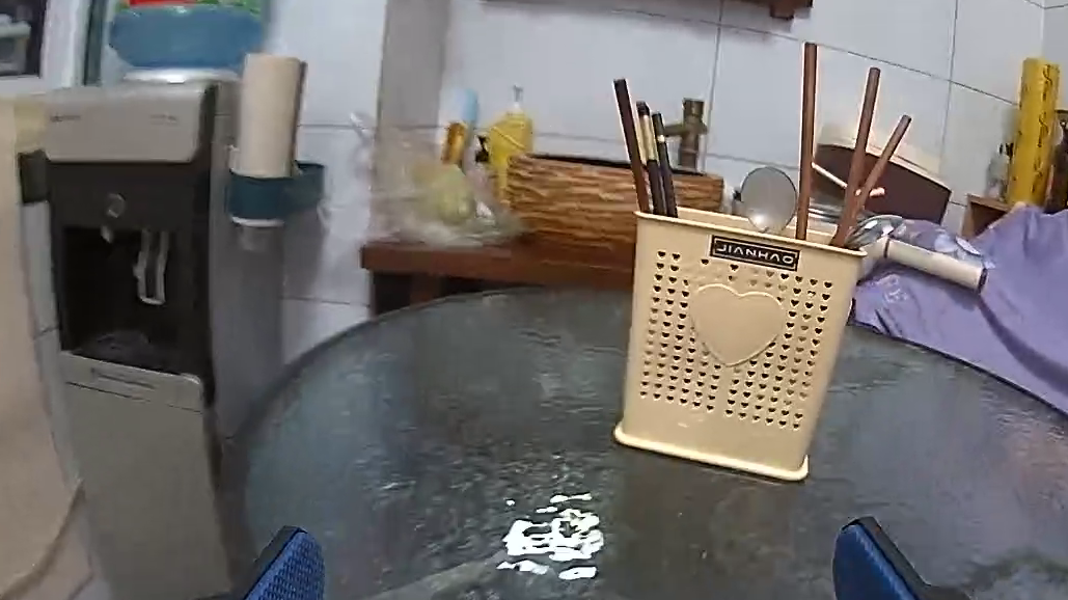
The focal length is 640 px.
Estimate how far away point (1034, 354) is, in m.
0.807
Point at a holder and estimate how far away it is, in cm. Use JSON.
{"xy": [734, 352], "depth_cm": 38.4}
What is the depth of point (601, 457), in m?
0.410
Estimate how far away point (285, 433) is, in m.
0.389
